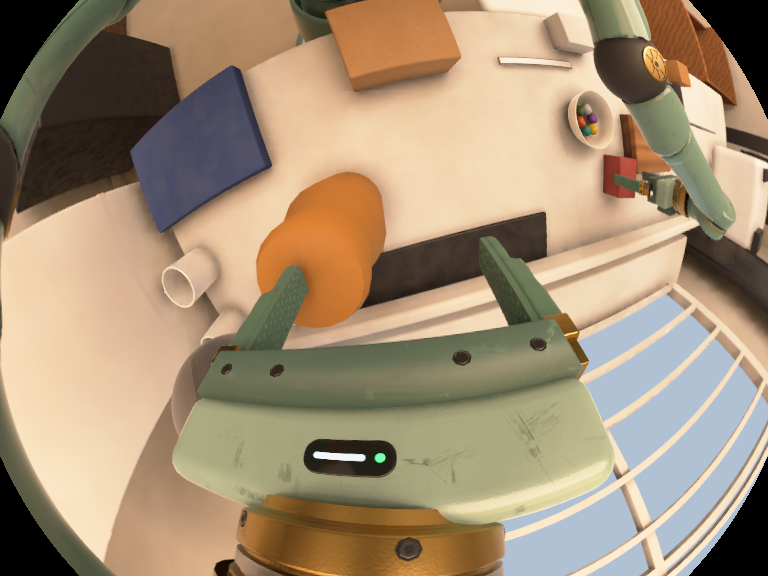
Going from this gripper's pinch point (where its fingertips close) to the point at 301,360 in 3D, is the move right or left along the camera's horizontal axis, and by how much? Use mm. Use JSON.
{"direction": "left", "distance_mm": 26}

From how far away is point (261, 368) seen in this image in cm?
6.6

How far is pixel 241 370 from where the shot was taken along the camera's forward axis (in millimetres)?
67

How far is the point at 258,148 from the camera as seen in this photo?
0.33 meters

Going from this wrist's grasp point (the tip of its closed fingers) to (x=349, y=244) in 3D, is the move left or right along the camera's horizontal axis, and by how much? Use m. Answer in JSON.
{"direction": "left", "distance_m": 0.025}

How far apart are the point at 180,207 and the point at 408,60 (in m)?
0.46

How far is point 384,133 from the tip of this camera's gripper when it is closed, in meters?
0.31

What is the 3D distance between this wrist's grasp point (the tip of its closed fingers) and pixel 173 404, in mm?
243

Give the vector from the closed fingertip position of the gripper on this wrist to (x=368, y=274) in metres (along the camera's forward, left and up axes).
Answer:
(0.027, 0.014, -0.005)

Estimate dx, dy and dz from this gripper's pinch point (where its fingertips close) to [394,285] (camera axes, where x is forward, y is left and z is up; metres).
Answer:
(0.333, -0.018, -0.010)

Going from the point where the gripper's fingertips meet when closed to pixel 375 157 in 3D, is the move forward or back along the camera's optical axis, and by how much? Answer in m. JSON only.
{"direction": "forward", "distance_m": 0.225}

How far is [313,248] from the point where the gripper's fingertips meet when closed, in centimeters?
5.1

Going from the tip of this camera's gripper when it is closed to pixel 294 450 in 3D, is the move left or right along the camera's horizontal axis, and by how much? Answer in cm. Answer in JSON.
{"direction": "left", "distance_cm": 2.2}

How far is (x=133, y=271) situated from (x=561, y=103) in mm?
895

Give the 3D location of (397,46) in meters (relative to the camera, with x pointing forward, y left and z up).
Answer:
(0.226, -0.018, 0.320)

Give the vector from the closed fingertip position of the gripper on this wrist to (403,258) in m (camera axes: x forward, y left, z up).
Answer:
(0.305, -0.033, 0.039)

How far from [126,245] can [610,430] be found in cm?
108.6

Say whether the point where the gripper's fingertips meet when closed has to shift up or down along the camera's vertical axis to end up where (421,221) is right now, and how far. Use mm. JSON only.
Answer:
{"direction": "up", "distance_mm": 103}

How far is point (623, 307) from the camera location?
1.837 feet

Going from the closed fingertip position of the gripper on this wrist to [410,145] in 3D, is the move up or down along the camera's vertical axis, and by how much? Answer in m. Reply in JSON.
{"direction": "up", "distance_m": 0.219}
